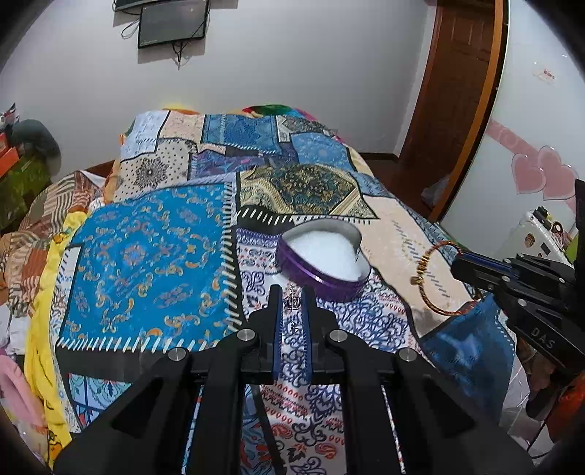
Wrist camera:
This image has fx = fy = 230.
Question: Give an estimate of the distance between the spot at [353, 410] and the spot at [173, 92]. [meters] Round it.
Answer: 1.52 m

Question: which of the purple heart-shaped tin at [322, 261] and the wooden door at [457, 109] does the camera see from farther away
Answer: The wooden door

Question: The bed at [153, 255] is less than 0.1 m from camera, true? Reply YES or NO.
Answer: NO

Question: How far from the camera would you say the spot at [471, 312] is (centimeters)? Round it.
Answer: 18 cm

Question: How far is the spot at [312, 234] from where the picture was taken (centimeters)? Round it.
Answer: 25 cm

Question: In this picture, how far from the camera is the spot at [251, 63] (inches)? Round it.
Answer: 43 in

